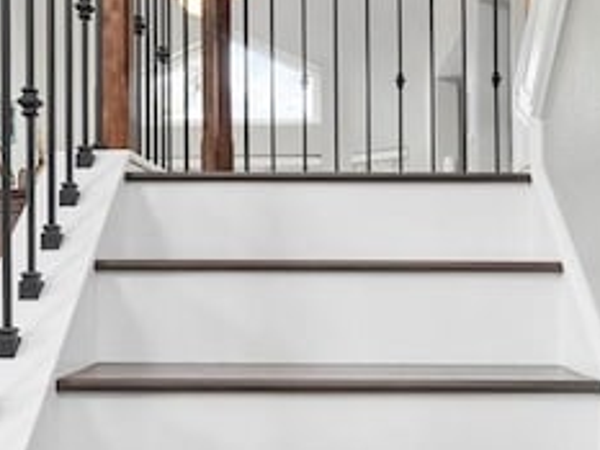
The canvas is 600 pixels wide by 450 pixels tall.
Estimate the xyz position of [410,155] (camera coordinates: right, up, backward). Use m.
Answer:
(0.91, 0.56, -8.29)

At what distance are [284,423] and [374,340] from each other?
38 centimetres

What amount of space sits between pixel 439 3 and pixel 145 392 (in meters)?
6.49

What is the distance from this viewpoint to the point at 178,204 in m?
2.18

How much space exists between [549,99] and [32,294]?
111 centimetres

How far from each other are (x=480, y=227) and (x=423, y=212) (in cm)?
13

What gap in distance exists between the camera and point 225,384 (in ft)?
5.10

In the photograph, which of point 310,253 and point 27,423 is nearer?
point 27,423

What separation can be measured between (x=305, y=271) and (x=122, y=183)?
49cm

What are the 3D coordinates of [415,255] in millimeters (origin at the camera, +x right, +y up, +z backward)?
(252, -69, -2179)

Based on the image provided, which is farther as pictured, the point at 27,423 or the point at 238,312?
the point at 238,312

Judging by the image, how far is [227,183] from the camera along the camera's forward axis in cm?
219

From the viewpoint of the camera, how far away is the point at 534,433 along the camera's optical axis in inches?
60.8

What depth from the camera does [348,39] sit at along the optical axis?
342 inches

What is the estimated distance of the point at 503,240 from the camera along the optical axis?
218 centimetres

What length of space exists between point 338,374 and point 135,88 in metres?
1.22

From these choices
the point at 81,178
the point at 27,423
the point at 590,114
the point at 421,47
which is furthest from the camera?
the point at 421,47

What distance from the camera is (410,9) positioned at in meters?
8.23

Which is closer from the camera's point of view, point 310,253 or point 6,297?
point 6,297

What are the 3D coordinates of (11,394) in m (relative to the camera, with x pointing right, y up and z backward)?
(-0.42, -0.25, -1.47)

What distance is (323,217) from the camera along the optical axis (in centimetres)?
221

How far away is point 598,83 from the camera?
170 centimetres

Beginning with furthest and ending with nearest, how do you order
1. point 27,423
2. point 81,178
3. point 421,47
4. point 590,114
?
1. point 421,47
2. point 81,178
3. point 590,114
4. point 27,423
